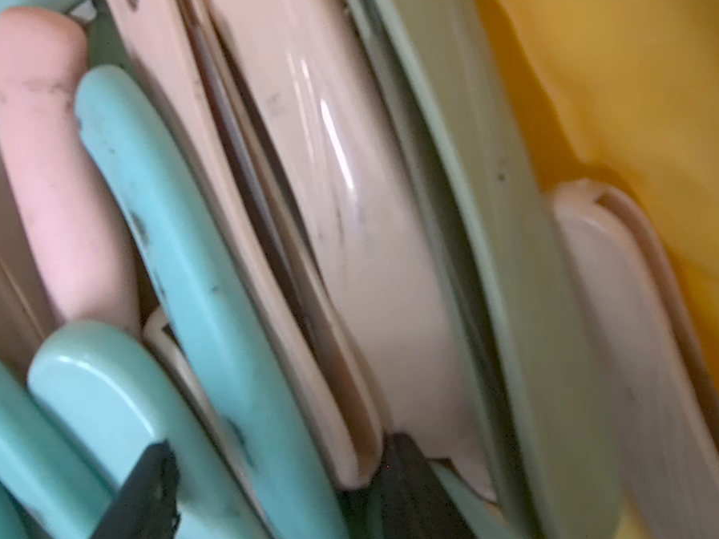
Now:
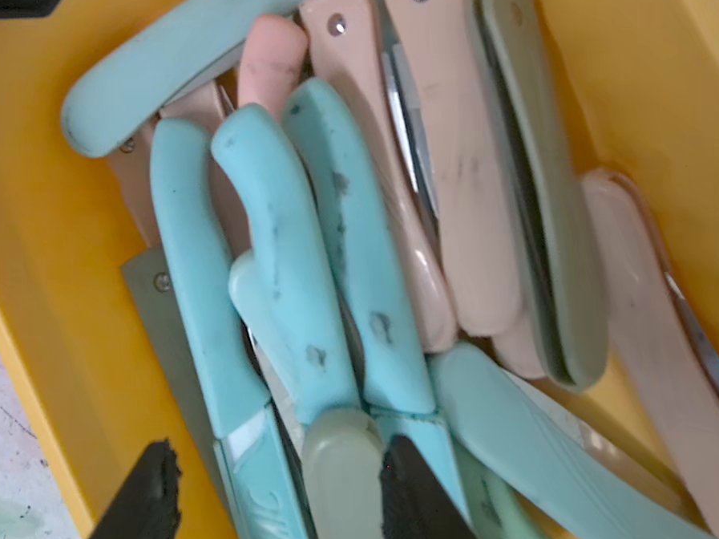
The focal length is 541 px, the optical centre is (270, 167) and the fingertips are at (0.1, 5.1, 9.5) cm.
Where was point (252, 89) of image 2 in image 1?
[6, 124]
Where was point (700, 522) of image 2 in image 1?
out of view
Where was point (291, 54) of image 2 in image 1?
[53, 62]
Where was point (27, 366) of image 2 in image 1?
out of view
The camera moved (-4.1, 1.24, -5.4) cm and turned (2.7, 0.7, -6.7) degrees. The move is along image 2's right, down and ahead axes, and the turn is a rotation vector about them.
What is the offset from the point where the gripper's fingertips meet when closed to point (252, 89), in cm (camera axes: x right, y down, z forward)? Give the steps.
In image 1: (6, 124)
Lens distortion: small
With the camera's turn undone = (6, 124) rotated by (-2.7, -0.7, 6.7) degrees = (4, 118)
Disparity in x = 4 - 252 = -248 px
Pixels from centre = 4 - 270 = -266 px
Depth = (focal length × move right - pixels from centre × move ahead) / disparity = (541 × (-4.1) - (-266) × (-5.4)) / (-248) = (-2218.1 - 1436.4) / (-248) = -3654.5 / (-248) = 14.7 cm
Right of the camera = (x - centre x) × depth / focal length = (252 - 270) × 14.7 / 541 = -0.5 cm
Down from the camera = (y - centre y) × depth / focal length = (89 - 167) × 14.7 / 541 = -2.1 cm
From the fingertips = (right, down, depth) - fingertips = (-0.5, -2.1, 14.7) - (0.1, 5.1, 9.5) = (-0.6, -7.2, 5.2) cm
Between the fingers? no
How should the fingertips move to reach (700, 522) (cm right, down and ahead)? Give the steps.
In image 1: out of view, so can't triangulate
Depth ≈ 14.8 cm
Right of the camera ≈ 11.8 cm
Down from the camera ≈ 9.1 cm
From the fingertips = (right, down, depth) - fingertips = (11.8, 9.1, 14.8) - (0.1, 5.1, 9.5) = (11.7, 4.0, 5.3) cm
Between the fingers? no
